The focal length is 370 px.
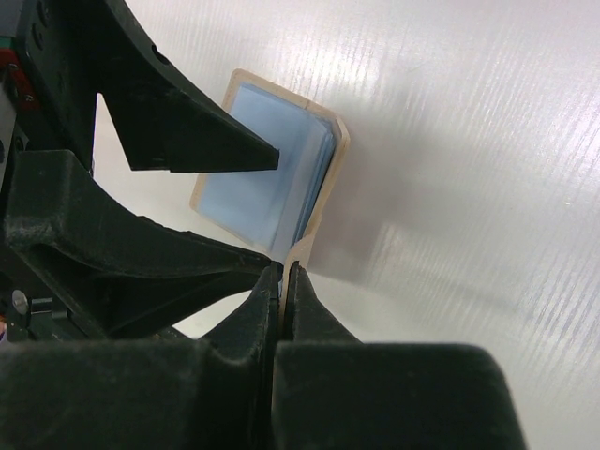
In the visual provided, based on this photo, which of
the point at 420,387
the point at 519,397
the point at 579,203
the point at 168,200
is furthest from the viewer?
the point at 168,200

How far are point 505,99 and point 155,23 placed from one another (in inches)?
9.58

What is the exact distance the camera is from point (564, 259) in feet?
0.575

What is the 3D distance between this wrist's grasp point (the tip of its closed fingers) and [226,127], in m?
0.079

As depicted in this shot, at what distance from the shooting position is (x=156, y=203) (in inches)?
11.68

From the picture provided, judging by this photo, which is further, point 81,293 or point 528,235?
point 528,235

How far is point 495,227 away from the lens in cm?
18.7

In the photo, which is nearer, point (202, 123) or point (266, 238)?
point (202, 123)

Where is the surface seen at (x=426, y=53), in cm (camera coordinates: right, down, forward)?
(6.4, -9.0, 18.9)

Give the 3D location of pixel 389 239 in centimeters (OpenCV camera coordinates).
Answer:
(5.0, 0.7, 21.3)

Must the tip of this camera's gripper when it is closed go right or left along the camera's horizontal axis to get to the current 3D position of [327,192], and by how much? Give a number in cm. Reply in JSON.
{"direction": "right", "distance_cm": 2.1}

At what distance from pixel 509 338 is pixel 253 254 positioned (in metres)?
0.143

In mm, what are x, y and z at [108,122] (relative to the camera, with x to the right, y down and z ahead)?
(-164, -88, 308)

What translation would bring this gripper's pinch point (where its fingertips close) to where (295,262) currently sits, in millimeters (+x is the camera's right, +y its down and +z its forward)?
(3, -4, 8)

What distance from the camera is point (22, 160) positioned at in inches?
3.01

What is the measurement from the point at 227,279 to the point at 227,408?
0.366 ft

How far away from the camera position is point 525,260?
0.183m

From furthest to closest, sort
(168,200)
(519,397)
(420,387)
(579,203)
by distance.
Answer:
1. (168,200)
2. (519,397)
3. (579,203)
4. (420,387)

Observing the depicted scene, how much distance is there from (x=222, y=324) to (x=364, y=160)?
0.484 feet

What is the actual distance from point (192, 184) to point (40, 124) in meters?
0.167

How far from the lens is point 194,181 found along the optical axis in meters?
0.274

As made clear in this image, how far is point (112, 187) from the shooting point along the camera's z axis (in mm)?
318

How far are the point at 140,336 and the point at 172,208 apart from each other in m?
0.156

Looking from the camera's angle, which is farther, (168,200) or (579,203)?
(168,200)

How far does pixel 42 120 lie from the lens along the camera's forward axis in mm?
107

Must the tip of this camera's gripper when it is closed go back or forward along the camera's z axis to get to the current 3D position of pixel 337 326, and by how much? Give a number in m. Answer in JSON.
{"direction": "back", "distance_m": 0.063}

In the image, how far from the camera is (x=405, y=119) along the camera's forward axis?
19.9 centimetres
